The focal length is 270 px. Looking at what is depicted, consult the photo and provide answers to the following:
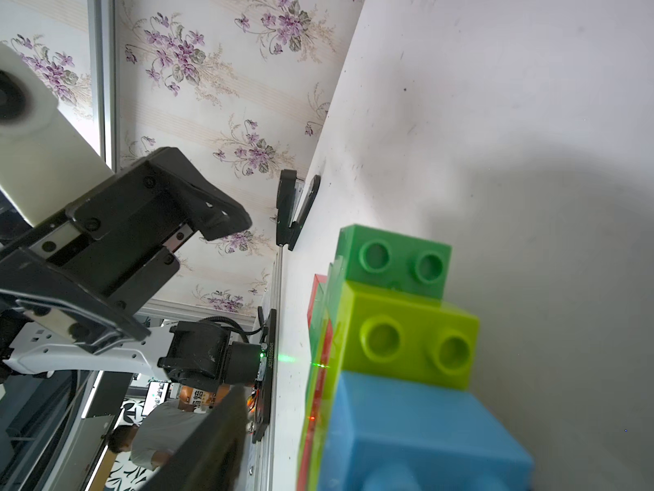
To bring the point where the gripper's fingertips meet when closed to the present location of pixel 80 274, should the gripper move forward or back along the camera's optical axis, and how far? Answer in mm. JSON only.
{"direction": "forward", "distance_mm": 60}

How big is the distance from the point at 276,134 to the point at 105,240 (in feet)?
1.606

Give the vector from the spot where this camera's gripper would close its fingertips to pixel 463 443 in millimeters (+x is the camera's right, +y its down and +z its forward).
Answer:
(23, -16, -45)

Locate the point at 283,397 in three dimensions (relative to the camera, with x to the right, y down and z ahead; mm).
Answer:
(-49, 162, 318)

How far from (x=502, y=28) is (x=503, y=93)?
0.032 m

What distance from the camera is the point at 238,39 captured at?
0.511m

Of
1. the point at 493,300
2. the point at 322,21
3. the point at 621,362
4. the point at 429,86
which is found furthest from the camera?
the point at 322,21

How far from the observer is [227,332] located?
0.455 meters

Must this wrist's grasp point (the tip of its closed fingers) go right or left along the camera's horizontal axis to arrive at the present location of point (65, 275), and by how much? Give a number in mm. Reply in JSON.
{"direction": "left", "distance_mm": 125}

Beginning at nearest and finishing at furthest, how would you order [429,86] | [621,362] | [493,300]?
[621,362]
[493,300]
[429,86]

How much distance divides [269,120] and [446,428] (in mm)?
619

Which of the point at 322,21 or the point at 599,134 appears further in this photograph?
the point at 322,21

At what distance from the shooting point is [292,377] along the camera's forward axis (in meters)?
0.300

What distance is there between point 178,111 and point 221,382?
19.48 inches

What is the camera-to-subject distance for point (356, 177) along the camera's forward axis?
0.255 metres

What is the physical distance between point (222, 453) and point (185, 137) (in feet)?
2.122

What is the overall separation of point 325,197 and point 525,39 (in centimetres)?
25.9

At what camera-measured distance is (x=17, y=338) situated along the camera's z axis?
1.170 feet

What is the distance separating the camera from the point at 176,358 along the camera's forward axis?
392 mm

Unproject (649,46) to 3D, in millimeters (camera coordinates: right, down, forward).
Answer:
(80, -46, 67)

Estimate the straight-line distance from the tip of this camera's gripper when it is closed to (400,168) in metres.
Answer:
0.132

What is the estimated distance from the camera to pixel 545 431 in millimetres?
73

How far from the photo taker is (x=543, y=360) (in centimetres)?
7.6

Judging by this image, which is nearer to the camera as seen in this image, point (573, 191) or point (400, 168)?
point (573, 191)

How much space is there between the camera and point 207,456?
0.066m

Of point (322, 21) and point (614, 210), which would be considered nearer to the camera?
point (614, 210)

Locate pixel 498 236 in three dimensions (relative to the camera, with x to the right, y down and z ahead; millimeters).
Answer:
(61, -3, 97)
